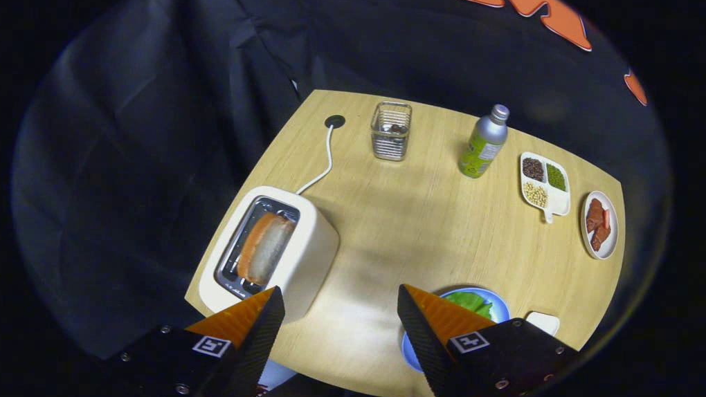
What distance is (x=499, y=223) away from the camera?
395mm

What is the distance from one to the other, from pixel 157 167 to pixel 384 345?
0.821m

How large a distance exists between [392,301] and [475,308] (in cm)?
15.7

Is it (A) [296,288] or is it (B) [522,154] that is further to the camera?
(B) [522,154]

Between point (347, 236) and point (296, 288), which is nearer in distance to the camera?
point (296, 288)

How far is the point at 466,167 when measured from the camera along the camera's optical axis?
43.7 cm

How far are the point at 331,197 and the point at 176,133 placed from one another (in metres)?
0.610

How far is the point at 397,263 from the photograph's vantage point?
399 mm

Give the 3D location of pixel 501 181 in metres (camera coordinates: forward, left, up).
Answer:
(0.438, -0.339, 0.044)

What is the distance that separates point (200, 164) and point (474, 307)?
94.8cm

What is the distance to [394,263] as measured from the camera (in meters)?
0.400

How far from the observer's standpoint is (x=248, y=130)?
2.870ft

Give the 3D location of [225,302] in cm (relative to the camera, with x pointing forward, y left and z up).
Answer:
(24.1, 16.9, -16.2)

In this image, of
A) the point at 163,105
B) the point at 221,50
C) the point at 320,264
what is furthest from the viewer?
the point at 221,50

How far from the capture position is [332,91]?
27.18 inches

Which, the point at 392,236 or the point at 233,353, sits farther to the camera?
the point at 392,236

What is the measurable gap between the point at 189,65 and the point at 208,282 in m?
0.830

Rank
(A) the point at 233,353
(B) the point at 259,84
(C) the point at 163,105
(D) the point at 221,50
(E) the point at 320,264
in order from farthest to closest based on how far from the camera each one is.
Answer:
(B) the point at 259,84 > (D) the point at 221,50 > (C) the point at 163,105 > (E) the point at 320,264 > (A) the point at 233,353

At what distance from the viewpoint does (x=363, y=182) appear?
0.497 metres

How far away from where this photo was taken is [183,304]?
0.539 m

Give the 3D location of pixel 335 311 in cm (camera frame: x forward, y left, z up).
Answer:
(36.9, 2.9, -23.9)

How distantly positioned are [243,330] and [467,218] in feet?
1.440

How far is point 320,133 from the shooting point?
23.37 inches
